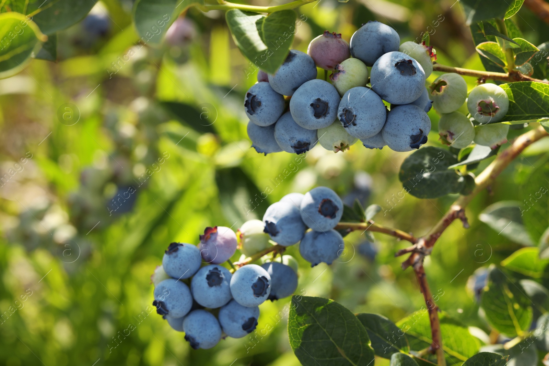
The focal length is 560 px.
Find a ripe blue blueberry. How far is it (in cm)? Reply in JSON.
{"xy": [397, 78], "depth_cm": 14.4}
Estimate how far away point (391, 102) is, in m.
0.15
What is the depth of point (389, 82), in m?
0.14
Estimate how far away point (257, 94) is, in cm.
15.7
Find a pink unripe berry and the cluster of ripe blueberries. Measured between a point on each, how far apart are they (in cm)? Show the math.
Pink unripe berry: pixel (328, 50), depth ≈ 15.5 cm
Cluster of ripe blueberries: pixel (365, 102), depth ≈ 14.5 cm
Offset across the image ≈ 1.8 cm
Depth offset = 15.5 − 14.5 = 1.0 cm
Distance = √(offset across the image² + depth offset²) = √(1.8² + 1.0²) = 2.1 cm
